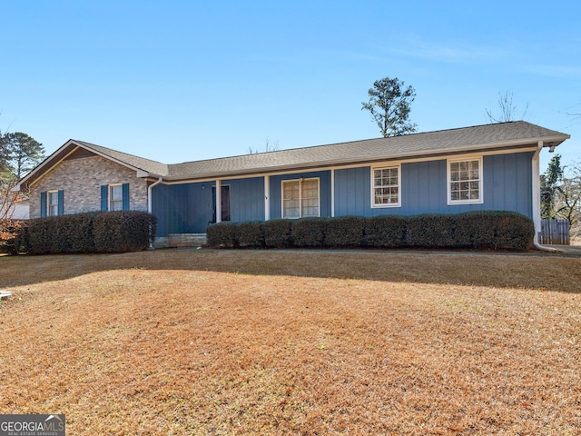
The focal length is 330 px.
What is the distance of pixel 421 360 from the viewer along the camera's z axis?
3.22 metres

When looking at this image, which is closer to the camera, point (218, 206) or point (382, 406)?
point (382, 406)

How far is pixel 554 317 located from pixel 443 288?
1.51 meters

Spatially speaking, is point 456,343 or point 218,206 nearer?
point 456,343

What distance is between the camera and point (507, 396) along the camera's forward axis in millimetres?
2705

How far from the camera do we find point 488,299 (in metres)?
4.80

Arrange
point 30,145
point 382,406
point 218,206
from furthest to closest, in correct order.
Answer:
point 30,145
point 218,206
point 382,406

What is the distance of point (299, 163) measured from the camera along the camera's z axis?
12.1 m

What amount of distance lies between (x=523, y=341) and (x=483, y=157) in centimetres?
811

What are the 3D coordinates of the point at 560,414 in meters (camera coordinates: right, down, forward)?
(2.01, 1.46, 2.49)

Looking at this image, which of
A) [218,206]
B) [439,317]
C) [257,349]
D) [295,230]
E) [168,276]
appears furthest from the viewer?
[218,206]

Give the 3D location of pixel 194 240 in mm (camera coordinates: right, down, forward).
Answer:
(-3987, 926, 13914)

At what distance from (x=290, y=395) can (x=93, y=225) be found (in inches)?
465

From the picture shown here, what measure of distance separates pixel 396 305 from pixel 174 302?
317 centimetres

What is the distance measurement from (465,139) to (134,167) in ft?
41.0

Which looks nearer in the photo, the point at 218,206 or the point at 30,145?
the point at 218,206

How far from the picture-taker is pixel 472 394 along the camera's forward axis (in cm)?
274

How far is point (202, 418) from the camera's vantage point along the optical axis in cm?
261

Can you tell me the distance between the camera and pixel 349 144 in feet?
46.4

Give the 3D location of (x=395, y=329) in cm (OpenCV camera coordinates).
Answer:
(121, 129, 387)

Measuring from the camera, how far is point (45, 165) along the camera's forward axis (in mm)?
15766

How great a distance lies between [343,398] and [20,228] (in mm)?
14985

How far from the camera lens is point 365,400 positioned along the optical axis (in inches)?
107
